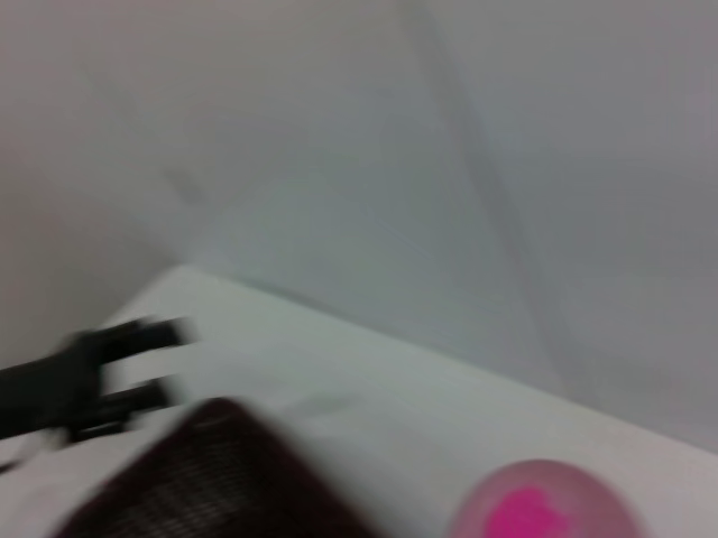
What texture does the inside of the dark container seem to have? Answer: A mesh or grid texture
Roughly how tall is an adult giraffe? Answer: About 4.5 to 5.5 metres
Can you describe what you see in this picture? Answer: A blurry view shows a black two-fingered gripper at the left, a dark mesh-like container and a round pink item on a white surface, with a pale grey backdrop behind.
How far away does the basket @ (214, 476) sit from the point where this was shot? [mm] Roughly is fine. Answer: 581
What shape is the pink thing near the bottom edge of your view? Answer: It looks round, though its lower part is cut off.
